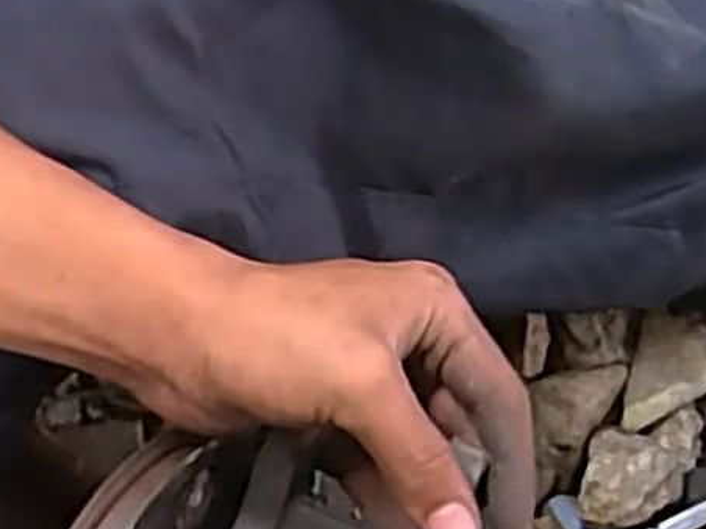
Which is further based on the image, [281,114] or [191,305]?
[281,114]

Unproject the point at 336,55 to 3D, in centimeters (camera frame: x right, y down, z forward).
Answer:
(-0.6, -7.9, 43.2)

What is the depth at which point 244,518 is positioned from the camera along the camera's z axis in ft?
1.231

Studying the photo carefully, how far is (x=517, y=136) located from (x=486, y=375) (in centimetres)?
10.5

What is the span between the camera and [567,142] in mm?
423

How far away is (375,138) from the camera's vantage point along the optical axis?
44.3 centimetres

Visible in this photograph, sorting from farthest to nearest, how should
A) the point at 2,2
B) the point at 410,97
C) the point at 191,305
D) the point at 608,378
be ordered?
the point at 608,378
the point at 410,97
the point at 2,2
the point at 191,305

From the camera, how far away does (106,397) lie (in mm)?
534

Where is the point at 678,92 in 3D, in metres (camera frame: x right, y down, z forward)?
(0.116, -0.061, 0.397)

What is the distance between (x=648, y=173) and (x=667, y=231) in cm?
2.4

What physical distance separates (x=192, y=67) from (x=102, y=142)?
0.047m

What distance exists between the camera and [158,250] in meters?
0.350

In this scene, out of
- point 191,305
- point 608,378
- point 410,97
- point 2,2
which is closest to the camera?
point 191,305

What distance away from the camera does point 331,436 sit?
0.402 meters

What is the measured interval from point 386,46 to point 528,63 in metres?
0.054

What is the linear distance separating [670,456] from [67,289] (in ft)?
0.862

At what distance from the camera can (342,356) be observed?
0.332 m

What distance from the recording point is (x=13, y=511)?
0.516 metres

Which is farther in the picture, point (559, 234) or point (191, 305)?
point (559, 234)

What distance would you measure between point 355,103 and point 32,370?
0.152 metres

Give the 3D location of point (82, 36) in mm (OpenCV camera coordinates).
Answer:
(-90, -77, 392)

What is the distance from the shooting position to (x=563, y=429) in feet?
1.586
